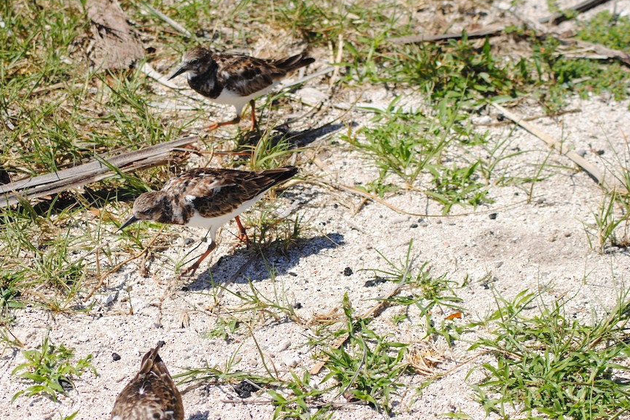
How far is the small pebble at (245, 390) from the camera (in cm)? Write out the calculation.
Endpoints: (239, 397), (256, 384)
Actual size ≈ 14.9 cm
Size in the image = sqrt((256 - 239)^2 + (397 - 384)^2) = 21 px
Focal length ≈ 790 px
Depth = focal length * actual size / size in the image = 790 * 14.9 / 21 = 560.5 cm
